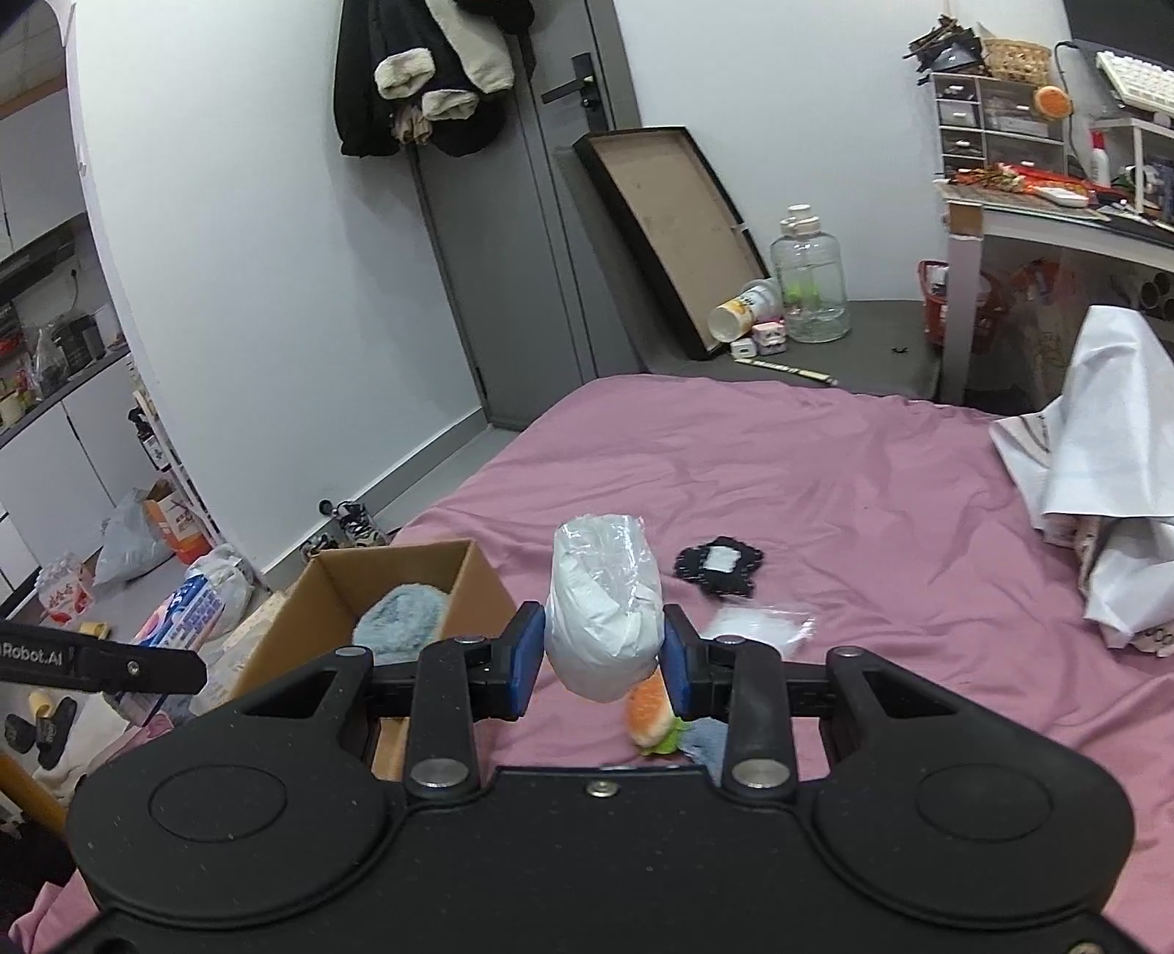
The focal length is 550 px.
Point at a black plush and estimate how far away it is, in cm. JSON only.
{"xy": [690, 561], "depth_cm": 42.1}
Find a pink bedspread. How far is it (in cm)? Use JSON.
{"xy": [886, 514], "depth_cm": 41.8}
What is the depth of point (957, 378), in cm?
68.2
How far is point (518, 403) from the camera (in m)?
1.74
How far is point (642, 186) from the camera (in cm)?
85.2
